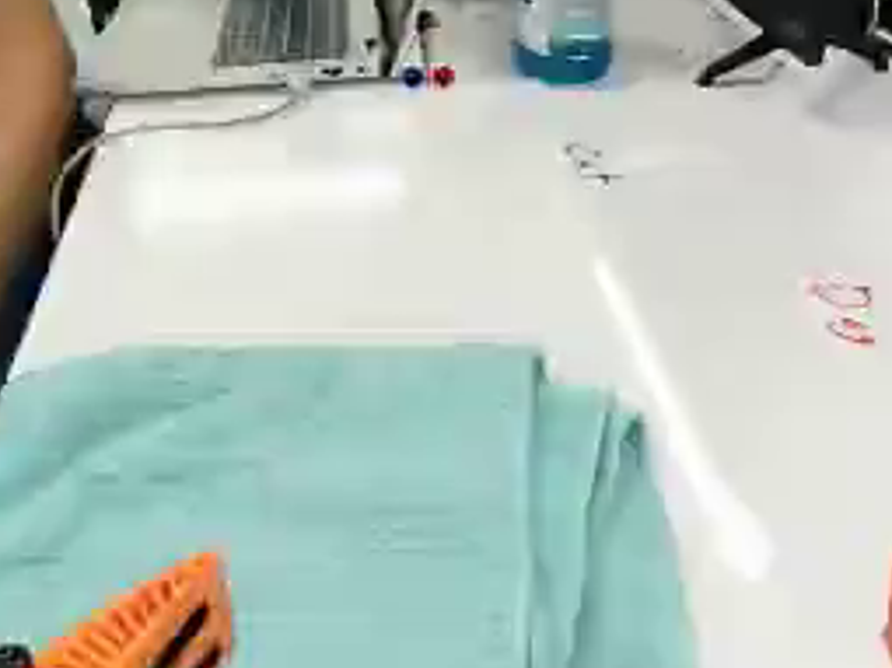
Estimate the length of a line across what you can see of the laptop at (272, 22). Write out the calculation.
Real span ≈ 21.9 cm
Endpoints: (111, 31), (383, 17)
Span in pixels = √((383 - 111)² + (31 - 17)²) = 272 px
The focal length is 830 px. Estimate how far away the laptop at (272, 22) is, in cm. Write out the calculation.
Distance from the camera = focal length · real span / span in pixels = 830 · 21.9 / 272 = 66.8 cm
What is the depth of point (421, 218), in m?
0.467
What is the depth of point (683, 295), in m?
0.409
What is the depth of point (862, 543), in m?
0.283
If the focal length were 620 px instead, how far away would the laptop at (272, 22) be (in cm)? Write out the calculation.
Distance from the camera = focal length · real span / span in pixels = 620 · 21.9 / 272 = 49.9 cm
